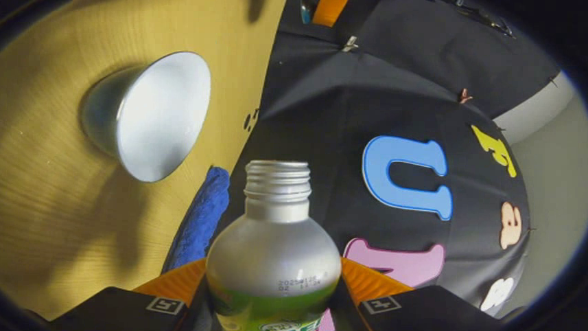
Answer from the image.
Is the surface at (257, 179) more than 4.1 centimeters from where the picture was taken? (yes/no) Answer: Yes.
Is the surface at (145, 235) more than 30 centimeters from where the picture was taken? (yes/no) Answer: No.
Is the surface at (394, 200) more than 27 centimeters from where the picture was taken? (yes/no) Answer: Yes.
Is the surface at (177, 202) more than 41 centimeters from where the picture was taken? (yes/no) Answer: No.
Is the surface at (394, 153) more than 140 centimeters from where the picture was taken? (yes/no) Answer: No.
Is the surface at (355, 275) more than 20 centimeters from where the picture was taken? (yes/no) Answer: No.
